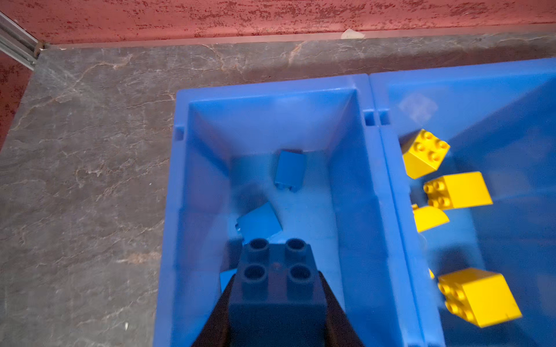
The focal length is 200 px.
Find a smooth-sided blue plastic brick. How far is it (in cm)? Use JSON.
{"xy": [276, 308], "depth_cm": 6.2}
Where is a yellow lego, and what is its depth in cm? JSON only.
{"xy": [475, 291], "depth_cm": 17.5}
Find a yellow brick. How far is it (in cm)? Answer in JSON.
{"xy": [458, 190], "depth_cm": 19.8}
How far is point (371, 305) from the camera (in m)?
0.14
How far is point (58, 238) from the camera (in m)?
0.24
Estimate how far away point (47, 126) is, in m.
0.29
